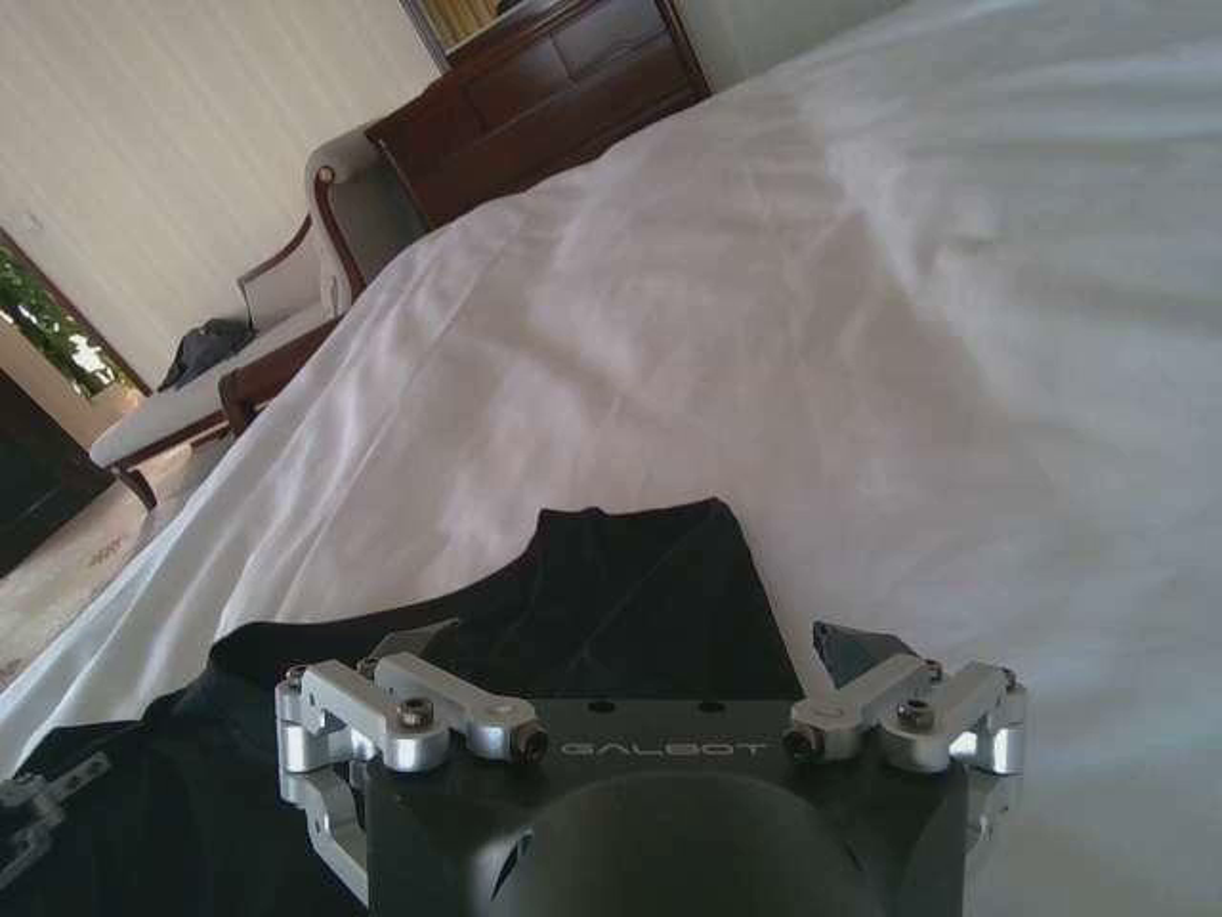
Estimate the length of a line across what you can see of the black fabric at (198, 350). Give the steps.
Actual size ~ 42.9 cm
Endpoints: (168, 369), (243, 323)
Size in pixels = sqrt((243 - 168)**2 + (369 - 323)**2) = 88 px
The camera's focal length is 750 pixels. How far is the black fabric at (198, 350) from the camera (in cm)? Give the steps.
Depth = focal length * actual size / size in pixels = 750 * 42.9 / 88 = 365.6 cm
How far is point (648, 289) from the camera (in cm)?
56.2
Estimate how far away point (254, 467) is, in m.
0.727
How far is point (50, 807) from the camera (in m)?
0.324
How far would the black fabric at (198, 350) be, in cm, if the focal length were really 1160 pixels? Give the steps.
Depth = focal length * actual size / size in pixels = 1160 * 42.9 / 88 = 565.5 cm
